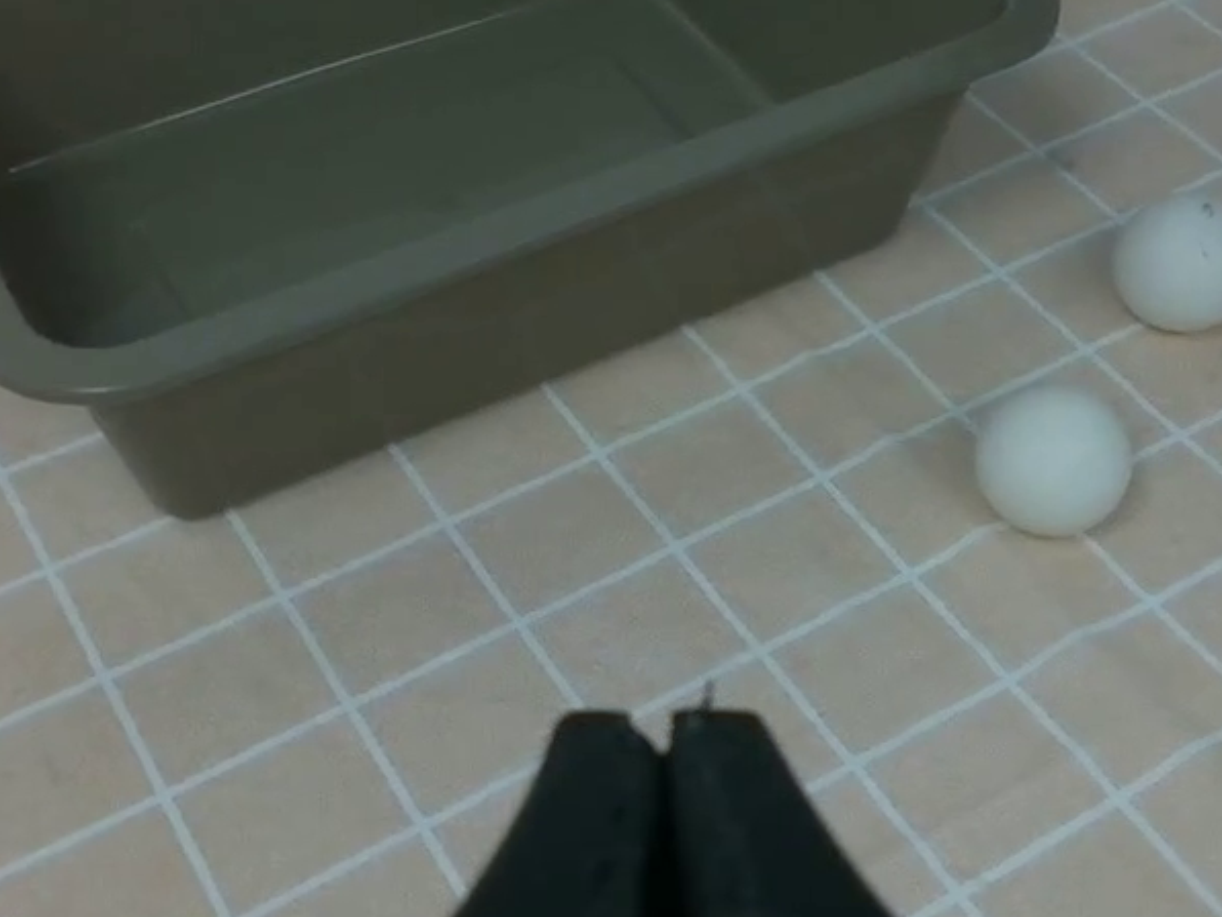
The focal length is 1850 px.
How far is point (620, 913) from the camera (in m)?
0.089
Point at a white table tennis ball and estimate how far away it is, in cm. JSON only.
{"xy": [1054, 450], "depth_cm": 48.1}
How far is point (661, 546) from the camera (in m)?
0.500
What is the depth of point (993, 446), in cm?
49.4
